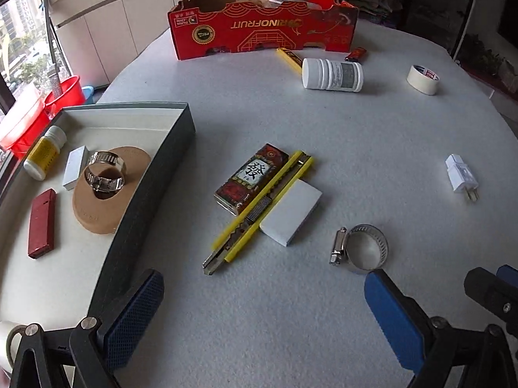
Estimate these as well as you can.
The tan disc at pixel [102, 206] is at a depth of 15.8 centimetres.
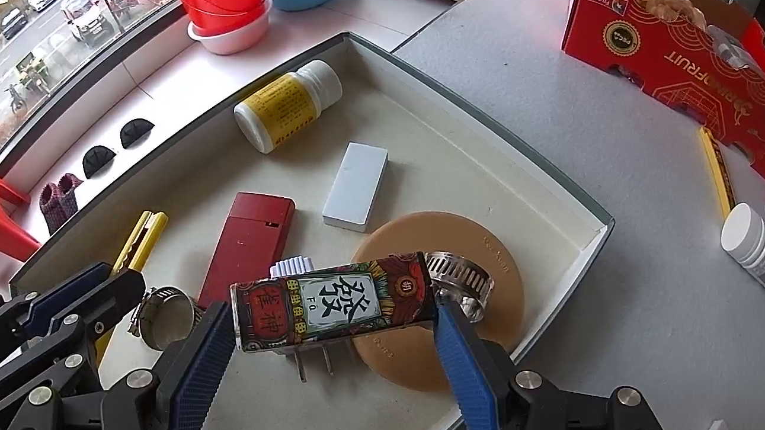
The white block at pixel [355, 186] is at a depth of 19.1 centimetres.
